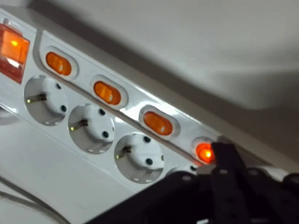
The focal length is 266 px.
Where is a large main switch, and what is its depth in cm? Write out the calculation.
Position in the image: (9, 52)
Endpoints: (3, 74), (12, 28)
Apparent size = √((12 − 3)² + (74 − 28)²) = 47 px
Actual size ≈ 3.4 cm
Depth = focal length × actual size / apparent size = 266 × 3.4 / 47 = 19.2 cm
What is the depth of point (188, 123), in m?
0.176
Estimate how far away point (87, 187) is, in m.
0.266
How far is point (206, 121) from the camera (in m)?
0.179
